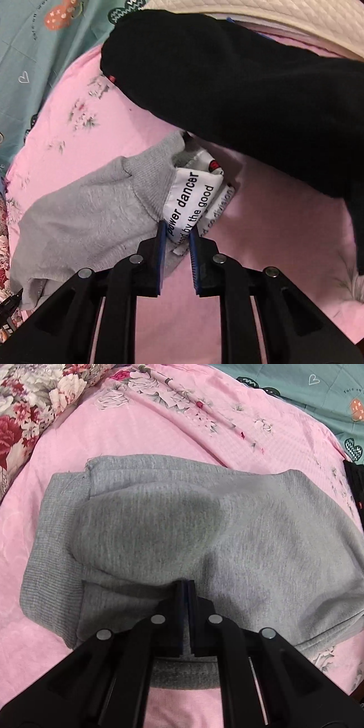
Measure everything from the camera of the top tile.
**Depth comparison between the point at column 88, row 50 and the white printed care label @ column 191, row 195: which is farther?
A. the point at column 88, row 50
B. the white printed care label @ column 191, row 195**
A

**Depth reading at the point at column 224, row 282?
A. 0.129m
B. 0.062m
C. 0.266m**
B

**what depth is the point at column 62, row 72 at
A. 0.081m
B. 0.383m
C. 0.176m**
B

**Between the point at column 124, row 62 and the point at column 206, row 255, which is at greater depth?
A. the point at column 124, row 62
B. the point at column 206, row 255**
A

